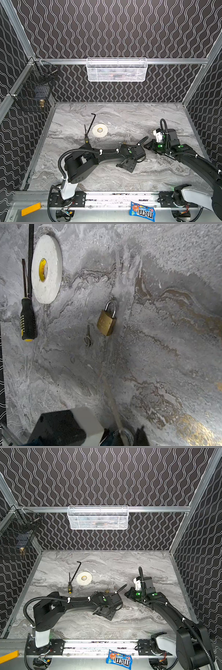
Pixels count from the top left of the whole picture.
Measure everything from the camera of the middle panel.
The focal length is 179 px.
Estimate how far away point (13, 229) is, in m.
0.479
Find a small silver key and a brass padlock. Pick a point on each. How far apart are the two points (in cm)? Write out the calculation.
Small silver key: pixel (88, 339), depth ≈ 27.5 cm
Brass padlock: pixel (107, 319), depth ≈ 23.0 cm
Offset across the image ≈ 4.2 cm
Depth offset = 27.5 − 23.0 = 4.5 cm
Total distance = √(offset across the image² + depth offset²) = √(4.2² + 4.5²) = 6.2 cm
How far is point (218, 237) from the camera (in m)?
0.147
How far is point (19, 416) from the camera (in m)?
0.525
